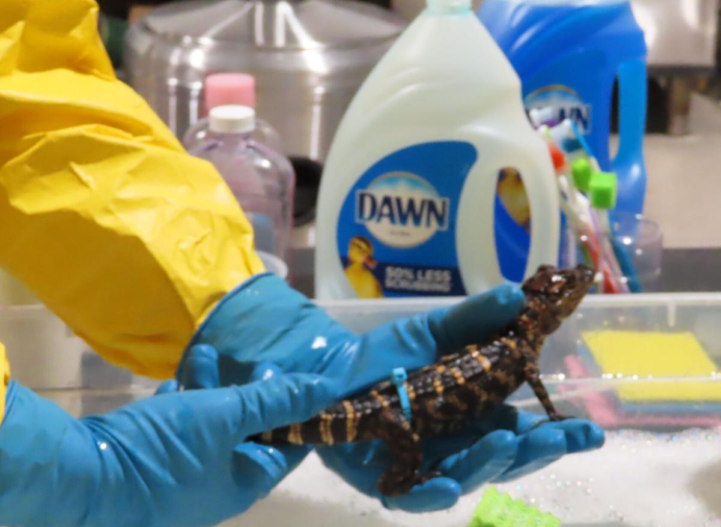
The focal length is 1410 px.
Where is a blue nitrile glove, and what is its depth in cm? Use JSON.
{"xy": [371, 361], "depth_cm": 79.2}
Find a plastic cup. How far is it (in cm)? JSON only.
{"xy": [631, 246], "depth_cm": 100.8}
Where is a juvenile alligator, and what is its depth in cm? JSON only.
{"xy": [449, 385], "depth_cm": 77.7}
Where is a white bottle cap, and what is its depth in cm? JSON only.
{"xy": [232, 119], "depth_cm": 94.0}
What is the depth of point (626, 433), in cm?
90.2
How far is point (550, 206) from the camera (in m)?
0.917
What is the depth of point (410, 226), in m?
0.930
